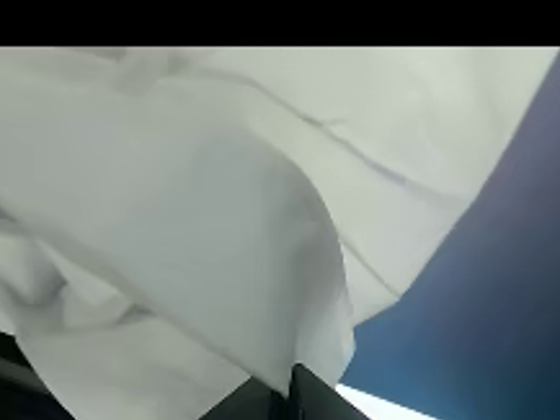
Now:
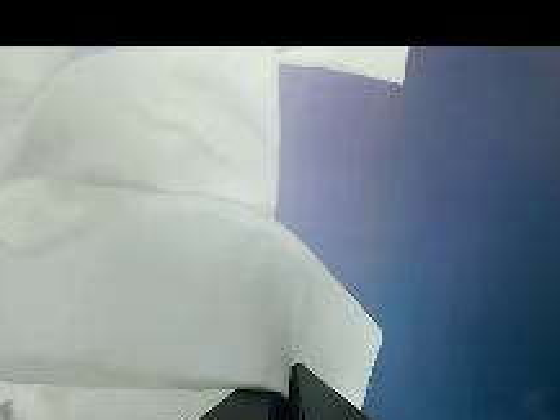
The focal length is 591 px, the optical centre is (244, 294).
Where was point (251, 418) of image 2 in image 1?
on the gripper
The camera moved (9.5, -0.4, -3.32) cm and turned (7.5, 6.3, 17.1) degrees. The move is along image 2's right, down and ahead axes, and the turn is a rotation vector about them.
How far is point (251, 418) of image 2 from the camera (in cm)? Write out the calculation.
In image 1: it moves with the camera, so can't triangulate
Depth ~ 13.2 cm
